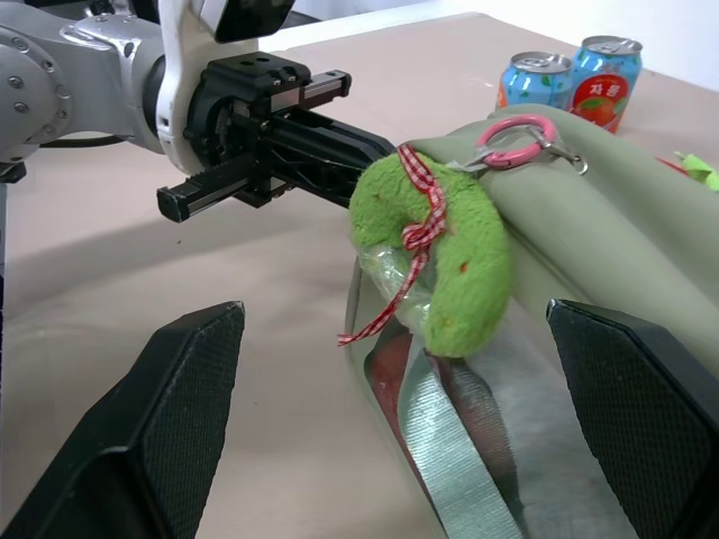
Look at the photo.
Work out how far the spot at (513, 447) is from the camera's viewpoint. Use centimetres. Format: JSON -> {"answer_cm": 17.9}
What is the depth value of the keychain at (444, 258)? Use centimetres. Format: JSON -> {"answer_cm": 13.7}
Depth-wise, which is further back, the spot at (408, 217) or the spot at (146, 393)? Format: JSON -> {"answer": "spot at (408, 217)"}
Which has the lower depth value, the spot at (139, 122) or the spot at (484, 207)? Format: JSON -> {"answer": "spot at (484, 207)"}
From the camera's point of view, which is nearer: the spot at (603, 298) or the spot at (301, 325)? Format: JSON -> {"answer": "spot at (603, 298)"}
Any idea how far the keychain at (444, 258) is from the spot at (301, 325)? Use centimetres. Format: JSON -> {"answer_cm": 17.7}
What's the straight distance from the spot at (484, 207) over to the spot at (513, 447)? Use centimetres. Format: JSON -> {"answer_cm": 10.5}
